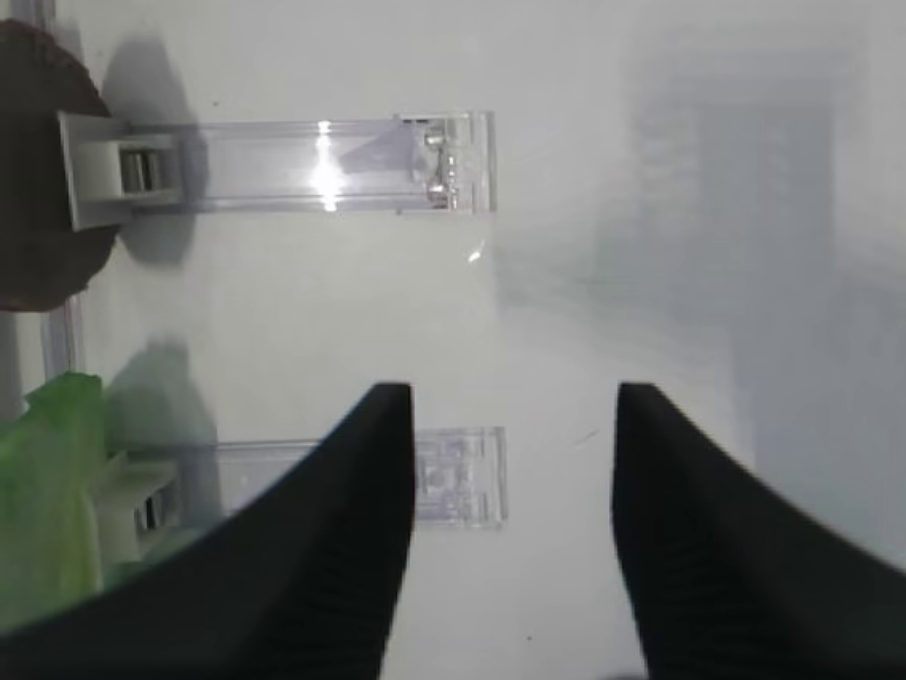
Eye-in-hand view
If air were blown at the lettuce seen at <50, 490> from the outside inward toward the photo's middle, which way would the lettuce seen at <50, 490> be pushed, left or right? Right
Relative to the patty seen at <32, 171>, does the gripper go away from or toward it when sliding slightly right in the camera's view? Away from
